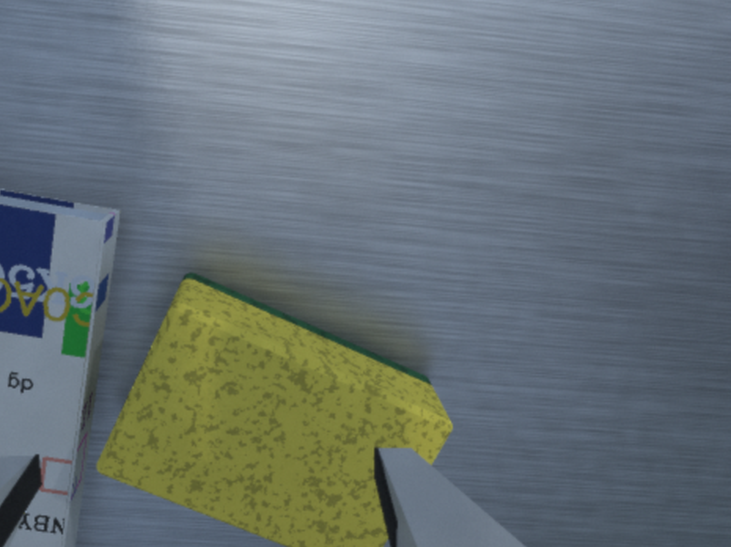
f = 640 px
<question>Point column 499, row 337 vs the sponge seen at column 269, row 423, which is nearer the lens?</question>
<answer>The sponge seen at column 269, row 423.</answer>
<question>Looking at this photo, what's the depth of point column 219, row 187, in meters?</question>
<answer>0.211 m.</answer>
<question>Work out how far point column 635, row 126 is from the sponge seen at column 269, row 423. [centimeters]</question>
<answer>15.8 cm.</answer>
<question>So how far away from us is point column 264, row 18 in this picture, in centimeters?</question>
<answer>19.7 cm.</answer>
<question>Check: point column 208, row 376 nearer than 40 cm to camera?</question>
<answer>Yes.</answer>
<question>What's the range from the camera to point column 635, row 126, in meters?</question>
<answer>0.226 m.</answer>
